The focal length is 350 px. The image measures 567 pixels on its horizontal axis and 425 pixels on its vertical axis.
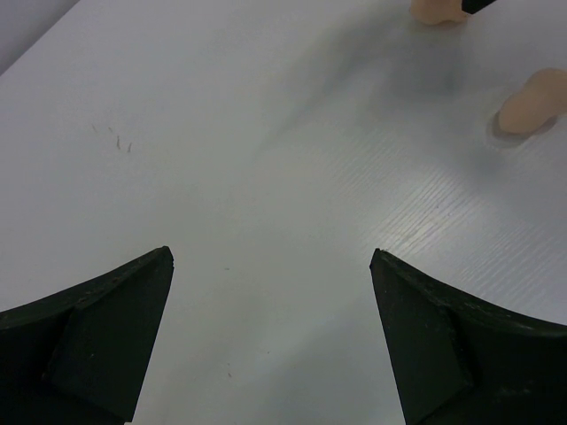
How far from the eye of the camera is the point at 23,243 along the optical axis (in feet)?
1.272

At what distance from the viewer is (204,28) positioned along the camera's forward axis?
1.298 ft

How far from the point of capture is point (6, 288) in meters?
0.380

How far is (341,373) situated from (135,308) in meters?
0.219

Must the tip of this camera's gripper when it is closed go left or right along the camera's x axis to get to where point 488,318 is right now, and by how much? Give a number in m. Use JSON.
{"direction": "right", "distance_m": 0.051}

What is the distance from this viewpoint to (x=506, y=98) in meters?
0.302

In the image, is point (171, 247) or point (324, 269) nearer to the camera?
point (324, 269)

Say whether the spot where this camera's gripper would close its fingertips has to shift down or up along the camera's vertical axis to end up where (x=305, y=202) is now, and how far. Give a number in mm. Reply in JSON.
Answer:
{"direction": "up", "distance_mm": 28}

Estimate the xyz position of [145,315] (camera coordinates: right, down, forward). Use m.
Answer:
(-0.050, 0.036, 0.122)

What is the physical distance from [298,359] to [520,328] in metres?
0.254

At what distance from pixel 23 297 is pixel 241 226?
258 millimetres

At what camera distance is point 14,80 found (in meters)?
0.447

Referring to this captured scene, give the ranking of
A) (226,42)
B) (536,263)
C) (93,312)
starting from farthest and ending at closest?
(226,42), (536,263), (93,312)

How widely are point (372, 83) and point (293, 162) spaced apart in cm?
10.8

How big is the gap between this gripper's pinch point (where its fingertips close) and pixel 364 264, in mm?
169

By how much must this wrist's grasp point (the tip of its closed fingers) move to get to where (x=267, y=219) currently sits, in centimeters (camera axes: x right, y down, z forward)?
(-1.1, -1.3, 17.9)

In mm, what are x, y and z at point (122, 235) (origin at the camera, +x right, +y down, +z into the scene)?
(-171, 23, 360)

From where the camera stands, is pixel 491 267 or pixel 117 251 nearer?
pixel 491 267

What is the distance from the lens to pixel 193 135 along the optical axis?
1.204 feet

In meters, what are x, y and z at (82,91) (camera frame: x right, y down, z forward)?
(-0.248, -0.147, 0.417)

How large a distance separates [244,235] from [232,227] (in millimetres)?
14

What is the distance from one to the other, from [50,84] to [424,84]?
0.441 m

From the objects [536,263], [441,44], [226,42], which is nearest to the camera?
[536,263]

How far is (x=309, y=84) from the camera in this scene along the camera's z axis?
349mm

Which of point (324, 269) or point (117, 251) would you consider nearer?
point (324, 269)

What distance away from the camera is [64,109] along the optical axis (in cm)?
41.8

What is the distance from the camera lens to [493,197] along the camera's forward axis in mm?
287
